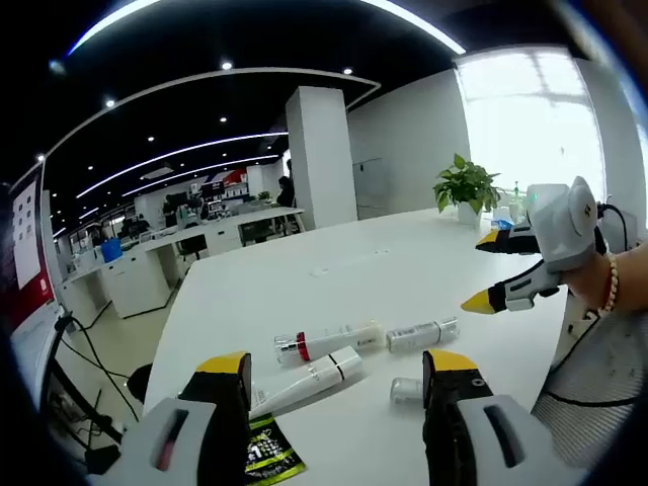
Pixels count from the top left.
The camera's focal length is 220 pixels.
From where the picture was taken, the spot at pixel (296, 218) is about 2.797 metres away.
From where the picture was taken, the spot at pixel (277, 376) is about 0.267 metres away.
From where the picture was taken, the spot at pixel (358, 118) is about 3.289 metres away.
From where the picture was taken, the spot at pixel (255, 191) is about 5.246 metres away.
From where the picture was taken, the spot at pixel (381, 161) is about 3.122 metres away.
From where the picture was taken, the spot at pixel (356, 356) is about 0.267 metres away.
